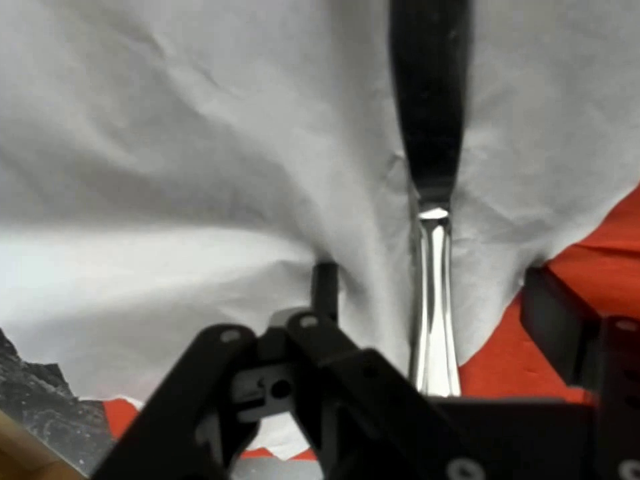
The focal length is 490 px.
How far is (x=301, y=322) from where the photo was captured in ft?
0.40

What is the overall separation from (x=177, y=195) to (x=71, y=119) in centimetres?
3.4

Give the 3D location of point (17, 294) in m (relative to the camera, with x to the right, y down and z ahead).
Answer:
(-0.102, 0.018, 0.170)

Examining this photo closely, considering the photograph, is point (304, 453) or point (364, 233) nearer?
point (364, 233)

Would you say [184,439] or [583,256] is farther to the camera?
[583,256]

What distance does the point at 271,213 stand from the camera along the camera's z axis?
150 millimetres

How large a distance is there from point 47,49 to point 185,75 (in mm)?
34

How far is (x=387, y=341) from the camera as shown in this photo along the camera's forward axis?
6.82 inches

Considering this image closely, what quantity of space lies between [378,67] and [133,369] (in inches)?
5.51

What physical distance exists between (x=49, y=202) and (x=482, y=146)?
13.0cm

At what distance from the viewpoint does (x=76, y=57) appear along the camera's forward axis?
131mm

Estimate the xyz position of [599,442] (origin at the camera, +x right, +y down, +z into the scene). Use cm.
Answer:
(4.3, 3.1, 7.3)

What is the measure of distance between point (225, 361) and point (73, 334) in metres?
0.10

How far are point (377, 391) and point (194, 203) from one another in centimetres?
8.7

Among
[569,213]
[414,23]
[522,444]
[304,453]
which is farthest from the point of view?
[304,453]

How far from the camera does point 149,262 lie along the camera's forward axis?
0.536 ft

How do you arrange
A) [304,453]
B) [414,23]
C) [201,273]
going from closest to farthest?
[414,23]
[201,273]
[304,453]

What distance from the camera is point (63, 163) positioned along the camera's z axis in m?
0.14

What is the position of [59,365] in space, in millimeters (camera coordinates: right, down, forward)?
(-97, 47, 189)

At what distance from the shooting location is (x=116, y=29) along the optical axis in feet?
0.42

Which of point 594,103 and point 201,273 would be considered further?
point 201,273

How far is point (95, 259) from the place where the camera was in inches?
6.48

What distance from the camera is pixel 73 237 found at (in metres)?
0.16
